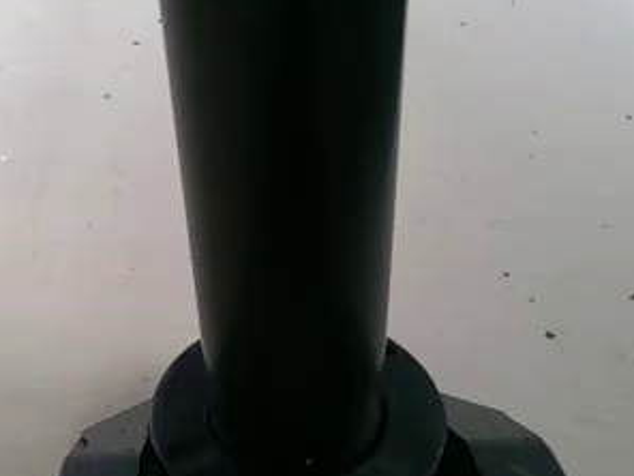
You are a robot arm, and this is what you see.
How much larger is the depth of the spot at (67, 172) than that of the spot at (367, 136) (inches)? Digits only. 3.2
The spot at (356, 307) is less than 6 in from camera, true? yes
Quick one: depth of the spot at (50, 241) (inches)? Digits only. 5.1
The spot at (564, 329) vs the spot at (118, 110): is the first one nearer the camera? yes
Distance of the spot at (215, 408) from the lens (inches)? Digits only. 2.9
